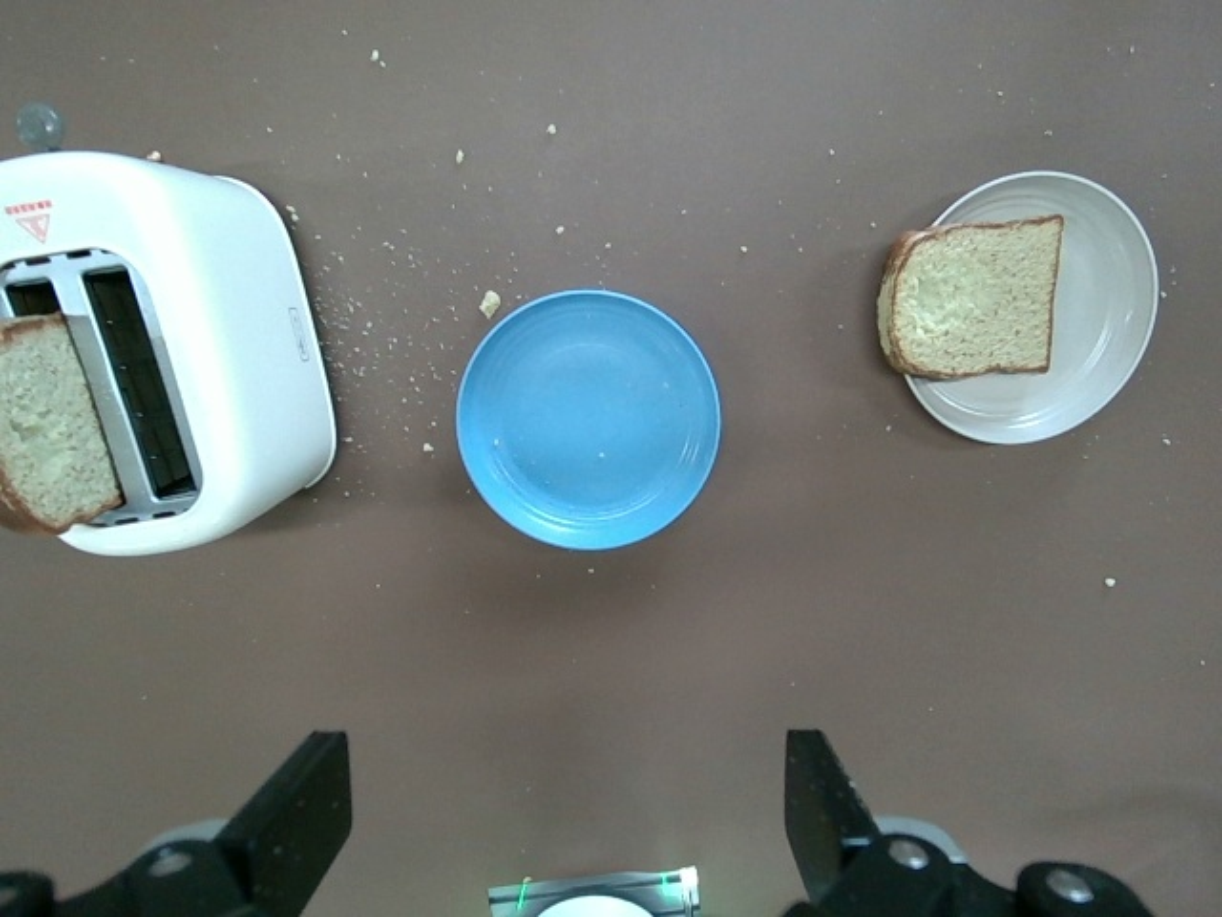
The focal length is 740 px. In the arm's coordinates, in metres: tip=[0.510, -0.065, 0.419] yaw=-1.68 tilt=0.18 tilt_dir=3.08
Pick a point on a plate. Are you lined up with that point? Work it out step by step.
Plate: at (587, 392)
Where the gripper would land: (598, 400)
Offset right in the image ≈ -0.008 m
Offset up in the image ≈ 0.006 m
Image right, in the arm's axes = (cos(yaw), sin(yaw)) = (cos(-1.68), sin(-1.68)) = (-0.109, -0.994)
Image up, in the arm's axes = (-sin(yaw), cos(yaw)) = (0.994, -0.109)
Move = offset right × image right + offset up × image up = -0.008 × (-0.109, -0.994) + 0.006 × (0.994, -0.109) = (0.007, 0.007) m
Target = tip + move = (0.510, -0.065) + (0.007, 0.007) = (0.517, -0.058) m
Length of the move = √(0.007² + 0.007²) = 0.010 m
Lined up (within 0.02 m)? 0.010 < 0.02, so yes
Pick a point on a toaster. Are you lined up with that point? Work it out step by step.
Toaster: at (167, 266)
Where the gripper would land: (598, 400)
Offset right in the image ≈ -0.225 m
Offset up in the image ≈ 0.106 m
Image right, in the arm's axes = (cos(yaw), sin(yaw)) = (cos(-1.68), sin(-1.68)) = (-0.109, -0.994)
Image up, in the arm's axes = (-sin(yaw), cos(yaw)) = (0.994, -0.109)
Move = offset right × image right + offset up × image up = -0.225 × (-0.109, -0.994) + 0.106 × (0.994, -0.109) = (0.130, 0.212) m
Target = tip + move = (0.510, -0.065) + (0.130, 0.212) = (0.640, 0.147) m
Length of the move = √(0.130² + 0.212²) = 0.249 m
Lined up (within 0.02 m)? 0.249 ≥ 0.02, so no
